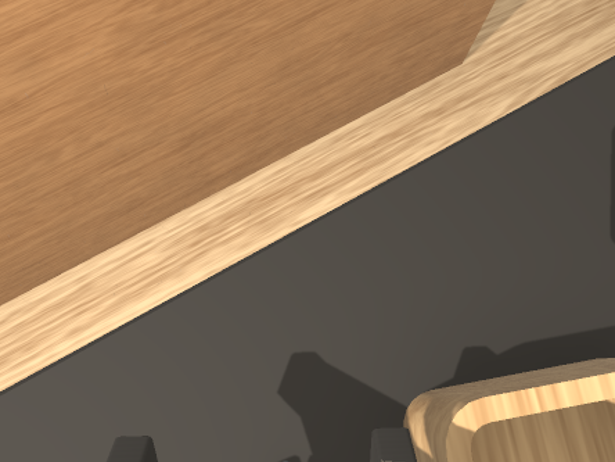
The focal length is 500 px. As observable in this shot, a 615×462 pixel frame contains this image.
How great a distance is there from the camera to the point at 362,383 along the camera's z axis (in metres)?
0.181

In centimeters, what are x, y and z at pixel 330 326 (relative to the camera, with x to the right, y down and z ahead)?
(0.9, 3.6, 18.7)

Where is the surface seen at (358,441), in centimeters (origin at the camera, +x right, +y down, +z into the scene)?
(1.8, 7.5, 17.5)

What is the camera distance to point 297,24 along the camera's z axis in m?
0.630

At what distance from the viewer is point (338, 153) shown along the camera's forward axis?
97.4 cm

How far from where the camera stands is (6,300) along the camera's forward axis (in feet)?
2.875

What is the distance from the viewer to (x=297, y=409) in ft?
0.584

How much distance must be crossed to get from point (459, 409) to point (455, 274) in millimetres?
73

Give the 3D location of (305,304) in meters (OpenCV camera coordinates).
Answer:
(-0.001, 0.028, 0.189)

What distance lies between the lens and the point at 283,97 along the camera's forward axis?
76.9 cm

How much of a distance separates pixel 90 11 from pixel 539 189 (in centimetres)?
42.2

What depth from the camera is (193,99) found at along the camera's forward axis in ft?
2.136

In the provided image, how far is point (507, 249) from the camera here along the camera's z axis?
196 mm

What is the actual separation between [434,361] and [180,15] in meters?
0.460

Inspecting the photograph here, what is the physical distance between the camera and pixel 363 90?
0.897m
